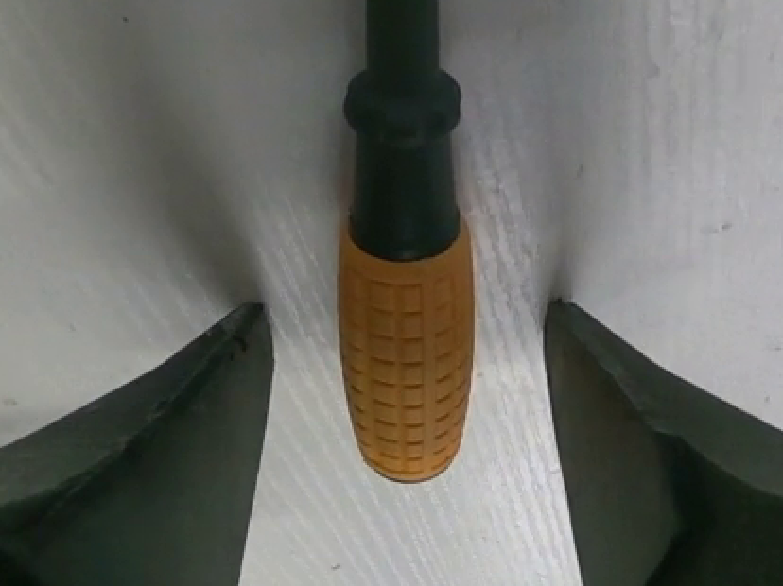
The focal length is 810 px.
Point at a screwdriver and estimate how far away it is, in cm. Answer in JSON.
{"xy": [407, 309], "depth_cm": 11.9}
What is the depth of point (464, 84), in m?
0.115
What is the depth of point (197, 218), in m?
0.131
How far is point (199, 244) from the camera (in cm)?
13.5
